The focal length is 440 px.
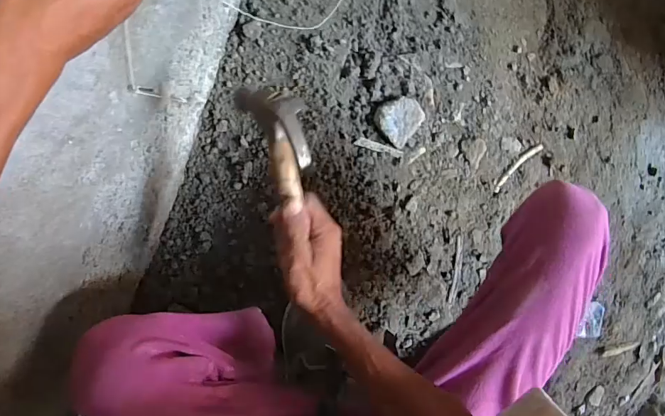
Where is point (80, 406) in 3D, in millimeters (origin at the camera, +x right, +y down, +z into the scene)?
(-209, 187, 314)

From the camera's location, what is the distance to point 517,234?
0.468m

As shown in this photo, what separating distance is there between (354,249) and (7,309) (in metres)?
0.526

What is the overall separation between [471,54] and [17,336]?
744mm

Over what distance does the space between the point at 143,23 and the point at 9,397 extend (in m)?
0.407

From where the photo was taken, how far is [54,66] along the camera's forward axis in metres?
0.173

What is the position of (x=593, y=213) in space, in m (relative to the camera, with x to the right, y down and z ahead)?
(0.286, 0.014, 0.410)

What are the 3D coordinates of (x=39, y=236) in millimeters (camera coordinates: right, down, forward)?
(-244, 31, 310)

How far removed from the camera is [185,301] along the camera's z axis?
0.714m

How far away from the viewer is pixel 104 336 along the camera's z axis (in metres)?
0.335

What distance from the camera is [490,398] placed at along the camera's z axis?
433mm

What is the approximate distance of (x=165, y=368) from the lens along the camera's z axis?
34.0 centimetres

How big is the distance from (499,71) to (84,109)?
0.639 m

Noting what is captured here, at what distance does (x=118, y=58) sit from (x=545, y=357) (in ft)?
1.737

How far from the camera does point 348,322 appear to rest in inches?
16.78

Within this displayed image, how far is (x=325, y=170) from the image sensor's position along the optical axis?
69.5 cm

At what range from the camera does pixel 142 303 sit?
72.1 centimetres
